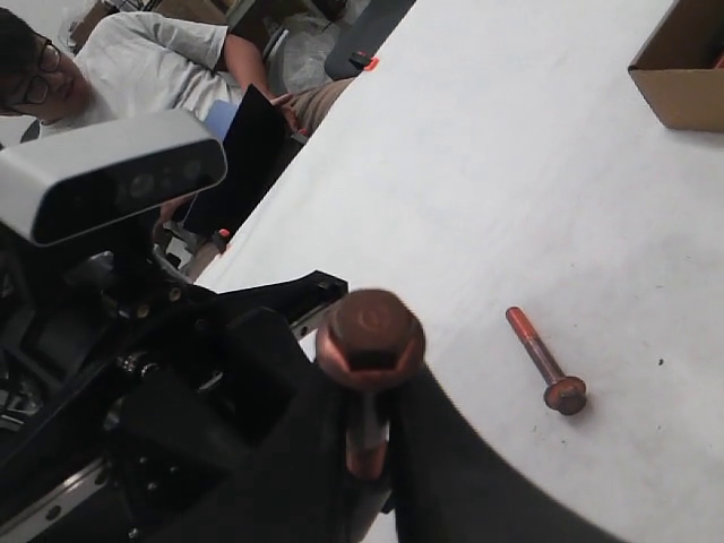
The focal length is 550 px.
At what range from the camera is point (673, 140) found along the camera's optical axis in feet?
1.01

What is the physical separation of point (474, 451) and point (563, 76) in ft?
1.24

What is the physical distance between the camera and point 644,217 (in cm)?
29.4

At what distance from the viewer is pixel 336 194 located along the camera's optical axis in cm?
54.9

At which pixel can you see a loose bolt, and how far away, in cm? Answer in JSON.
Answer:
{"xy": [548, 363], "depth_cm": 27.6}

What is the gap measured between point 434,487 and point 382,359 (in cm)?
2.3

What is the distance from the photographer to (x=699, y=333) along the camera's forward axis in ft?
0.80

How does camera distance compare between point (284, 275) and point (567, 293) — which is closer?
point (567, 293)

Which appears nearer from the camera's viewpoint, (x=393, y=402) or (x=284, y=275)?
(x=393, y=402)

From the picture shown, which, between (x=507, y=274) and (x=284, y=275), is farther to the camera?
(x=284, y=275)

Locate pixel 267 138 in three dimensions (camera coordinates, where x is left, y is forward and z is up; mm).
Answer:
(175, 974, 190)

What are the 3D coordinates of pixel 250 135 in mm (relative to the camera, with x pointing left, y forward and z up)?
(199, 947, 190)

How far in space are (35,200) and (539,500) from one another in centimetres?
13.6

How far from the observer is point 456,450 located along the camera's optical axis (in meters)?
0.08

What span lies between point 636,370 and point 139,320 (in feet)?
0.70

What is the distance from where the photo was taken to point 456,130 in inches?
18.17

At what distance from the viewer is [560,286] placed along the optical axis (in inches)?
12.08

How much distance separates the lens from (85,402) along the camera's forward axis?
0.13 meters
